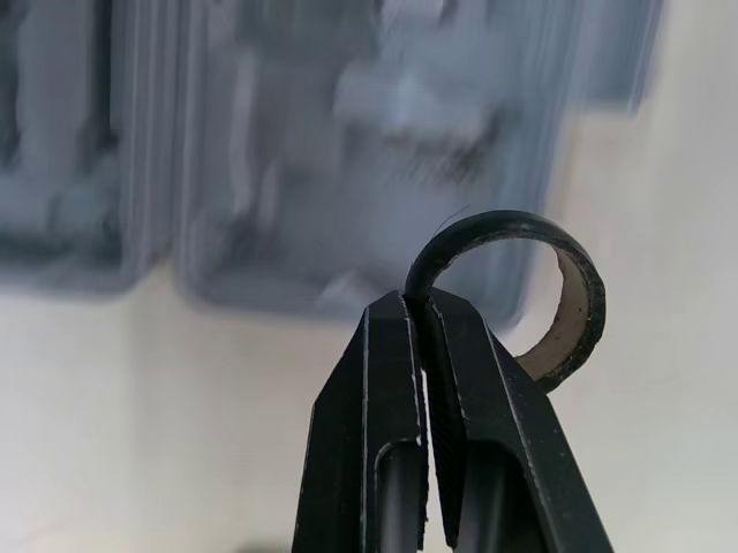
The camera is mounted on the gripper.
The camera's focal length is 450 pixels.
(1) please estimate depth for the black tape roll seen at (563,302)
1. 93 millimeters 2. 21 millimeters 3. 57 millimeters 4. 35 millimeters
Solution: 1.
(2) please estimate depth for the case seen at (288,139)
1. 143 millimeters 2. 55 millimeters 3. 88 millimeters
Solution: 1.
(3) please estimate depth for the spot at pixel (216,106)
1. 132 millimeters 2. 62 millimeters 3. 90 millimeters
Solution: 1.
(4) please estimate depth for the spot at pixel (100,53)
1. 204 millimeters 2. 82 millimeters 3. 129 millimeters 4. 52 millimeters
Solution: 3.
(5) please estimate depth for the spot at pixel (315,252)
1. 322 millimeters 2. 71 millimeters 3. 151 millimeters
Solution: 3.
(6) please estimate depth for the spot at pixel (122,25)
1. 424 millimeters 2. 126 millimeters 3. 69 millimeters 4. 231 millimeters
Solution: 2.
